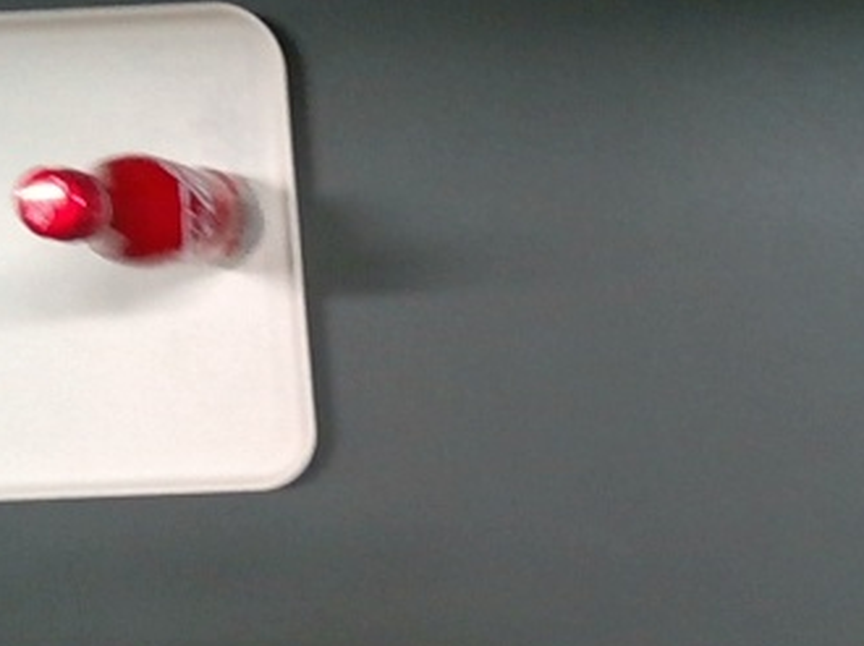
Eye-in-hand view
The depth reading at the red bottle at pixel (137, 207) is 42.3 centimetres.
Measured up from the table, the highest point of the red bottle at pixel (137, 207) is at 18.1 centimetres.
